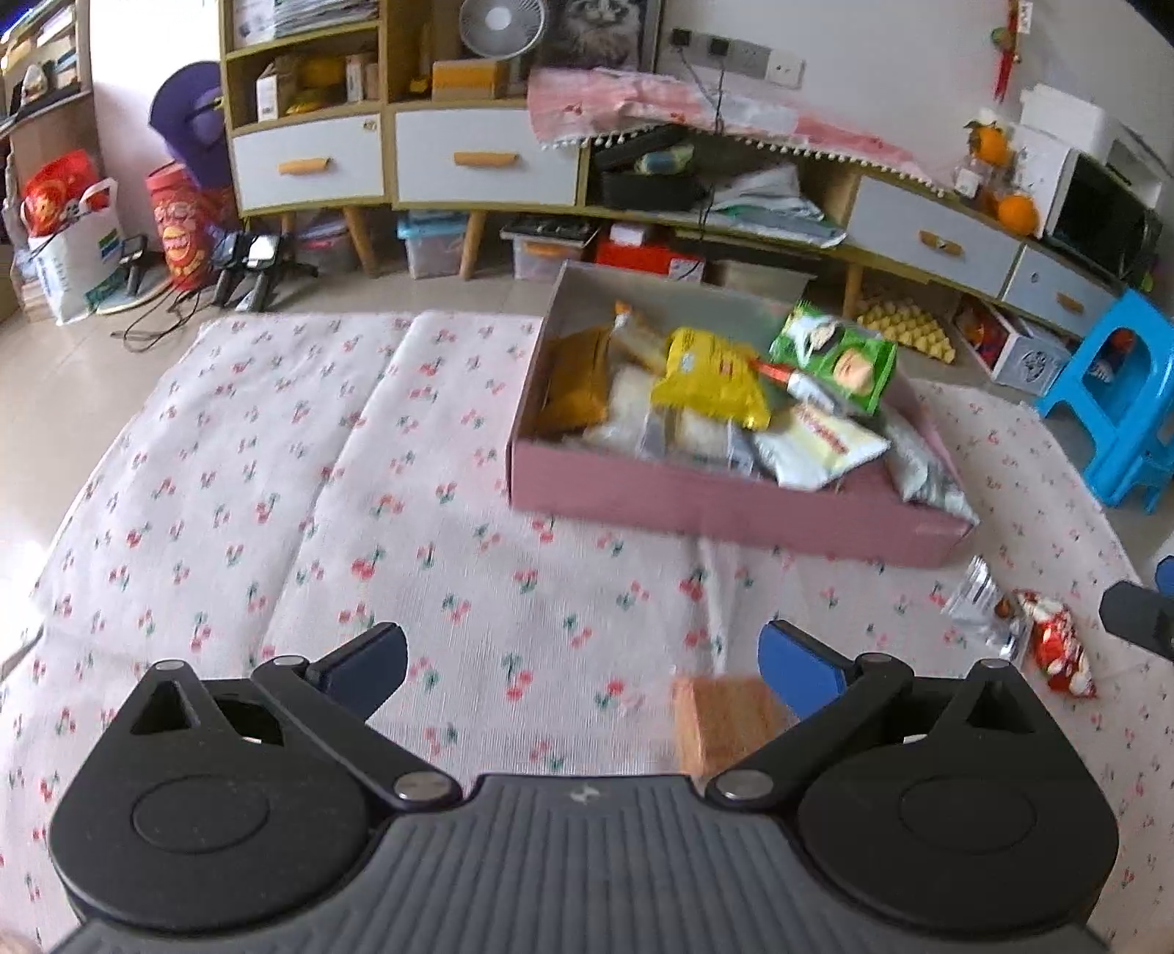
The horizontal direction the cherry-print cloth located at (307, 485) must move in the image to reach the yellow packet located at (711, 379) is right.
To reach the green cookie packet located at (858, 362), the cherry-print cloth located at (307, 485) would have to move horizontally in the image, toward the right.
